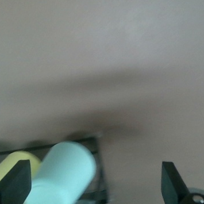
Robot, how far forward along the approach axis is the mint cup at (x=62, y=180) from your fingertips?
about 0.095 m
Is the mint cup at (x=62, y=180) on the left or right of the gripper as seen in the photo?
left
